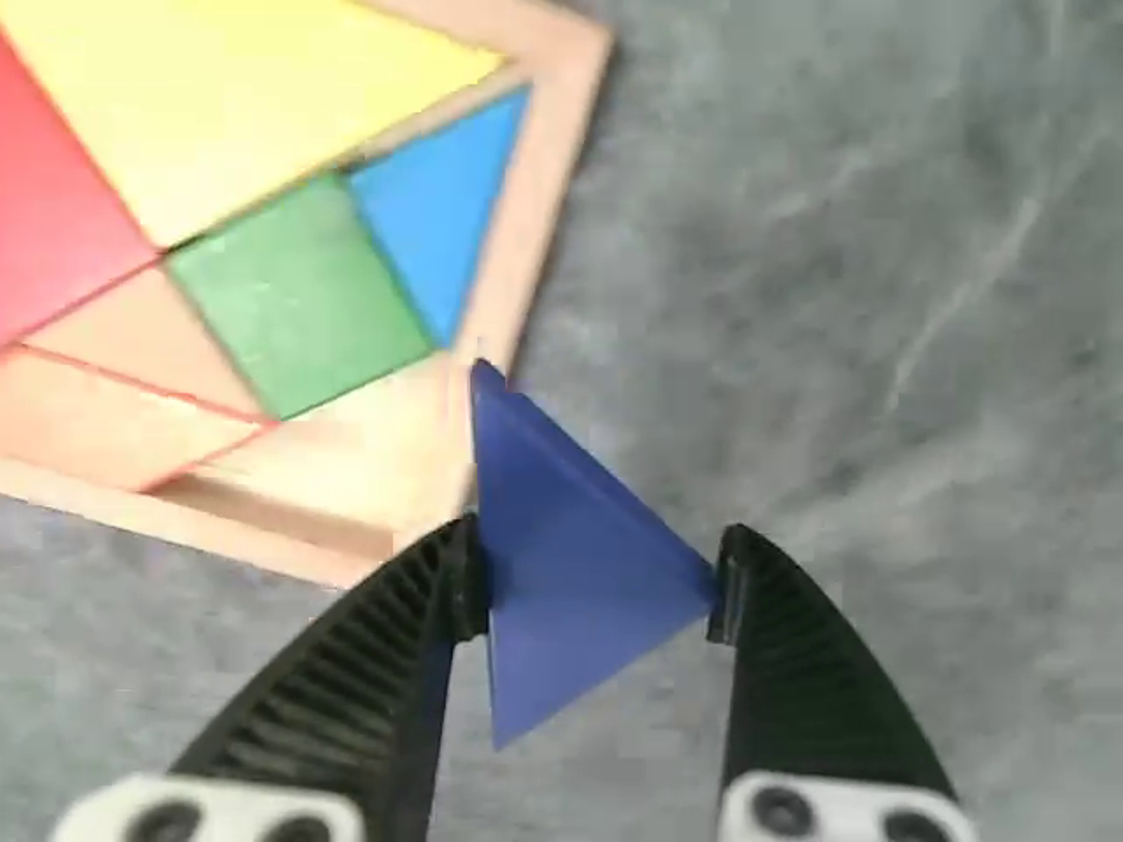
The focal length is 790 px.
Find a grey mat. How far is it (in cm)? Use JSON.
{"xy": [913, 265], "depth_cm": 15.1}
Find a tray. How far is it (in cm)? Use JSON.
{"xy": [560, 195], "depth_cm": 14.3}
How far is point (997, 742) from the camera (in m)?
0.198
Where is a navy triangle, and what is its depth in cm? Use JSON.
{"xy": [569, 546], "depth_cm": 12.3}
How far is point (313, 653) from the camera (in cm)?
9.8
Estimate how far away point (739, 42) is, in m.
0.136
